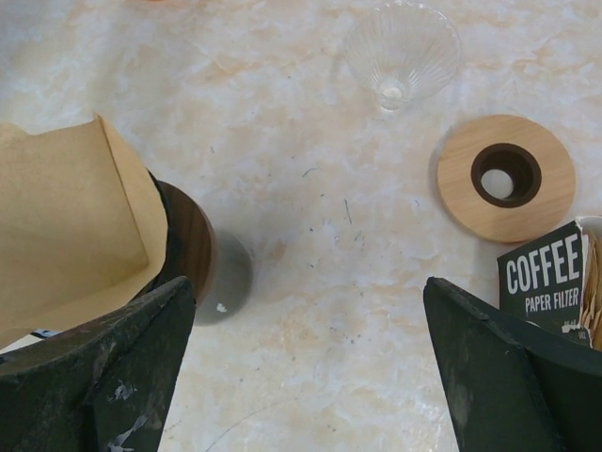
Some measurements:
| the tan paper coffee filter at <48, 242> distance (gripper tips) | 15.8 cm |
